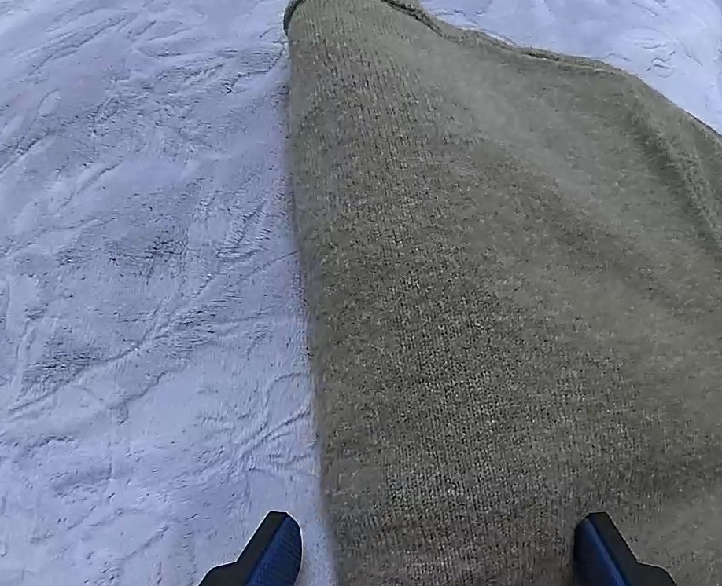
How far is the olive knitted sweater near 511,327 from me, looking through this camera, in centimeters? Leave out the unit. 11
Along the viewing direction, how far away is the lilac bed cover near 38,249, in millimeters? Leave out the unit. 160
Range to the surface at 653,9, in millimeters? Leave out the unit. 281
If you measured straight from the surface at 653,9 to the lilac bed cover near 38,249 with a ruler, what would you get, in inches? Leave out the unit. 16
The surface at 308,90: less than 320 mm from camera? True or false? True
